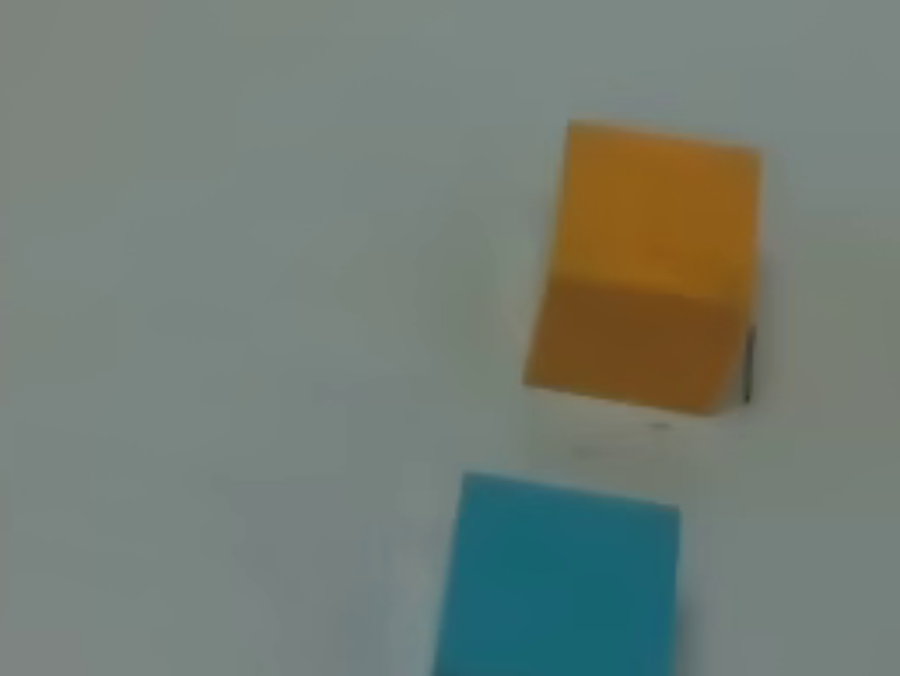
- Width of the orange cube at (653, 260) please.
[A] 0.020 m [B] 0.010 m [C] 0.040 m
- C
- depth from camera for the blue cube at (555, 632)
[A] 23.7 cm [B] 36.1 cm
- B
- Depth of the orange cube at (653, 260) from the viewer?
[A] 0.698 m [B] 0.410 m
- B
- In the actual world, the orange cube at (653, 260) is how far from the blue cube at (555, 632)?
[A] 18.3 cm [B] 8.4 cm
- B
